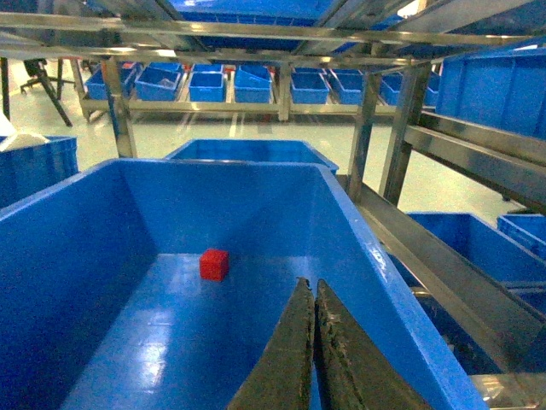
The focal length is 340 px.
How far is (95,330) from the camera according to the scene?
1.389ft

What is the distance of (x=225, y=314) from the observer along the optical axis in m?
0.464

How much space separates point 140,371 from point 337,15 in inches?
18.22

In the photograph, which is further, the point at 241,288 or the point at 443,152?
the point at 443,152

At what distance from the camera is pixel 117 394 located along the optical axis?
34.7 cm

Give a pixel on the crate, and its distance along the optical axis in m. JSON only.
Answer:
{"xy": [363, 247], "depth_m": 0.276}

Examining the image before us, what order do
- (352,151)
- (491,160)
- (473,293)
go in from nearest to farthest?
(473,293) → (491,160) → (352,151)

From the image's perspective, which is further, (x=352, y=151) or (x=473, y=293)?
(x=352, y=151)

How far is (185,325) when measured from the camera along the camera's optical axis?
1.455 ft

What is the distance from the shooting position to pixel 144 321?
17.51 inches

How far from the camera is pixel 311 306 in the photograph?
0.285ft

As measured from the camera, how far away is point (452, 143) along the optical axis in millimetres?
722

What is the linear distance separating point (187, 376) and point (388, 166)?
0.780m

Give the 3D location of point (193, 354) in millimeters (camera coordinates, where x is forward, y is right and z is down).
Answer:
(398, -101, 165)

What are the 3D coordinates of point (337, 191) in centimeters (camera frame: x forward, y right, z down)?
(42.8, 7.2, -2.7)

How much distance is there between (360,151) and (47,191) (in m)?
0.764

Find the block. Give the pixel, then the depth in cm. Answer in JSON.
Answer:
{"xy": [213, 265], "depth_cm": 52.4}

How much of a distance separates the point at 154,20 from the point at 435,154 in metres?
0.643

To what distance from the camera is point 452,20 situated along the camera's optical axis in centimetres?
46.8
